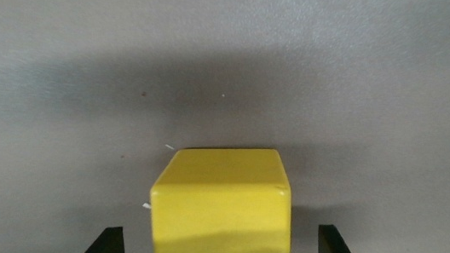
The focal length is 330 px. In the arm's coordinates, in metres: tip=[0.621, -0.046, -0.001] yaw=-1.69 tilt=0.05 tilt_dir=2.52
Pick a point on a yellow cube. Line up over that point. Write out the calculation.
Yellow cube: pixel (222, 226)
Spot straight below the gripper: (221, 232)
Gap right in the image ≈ 0.004 m
Gap up in the image ≈ 0.025 m
Image right, in the arm's axes = (cos(yaw), sin(yaw)) = (cos(-1.69), sin(-1.69)) = (-0.119, -0.993)
Image up, in the arm's axes = (-sin(yaw), cos(yaw)) = (0.993, -0.119)
Move = gap right × image right + gap up × image up = 0.004 × (-0.119, -0.993) + 0.025 × (0.993, -0.119) = (0.024, -0.007) m
Goal = tip + move = (0.621, -0.046) + (0.024, -0.007) = (0.645, -0.053) m
Distance to move = √(0.024² + (-0.007)²) = 0.025 m
Lined up before the move (within 0.02 m)? 0.025 ≥ 0.02, so no
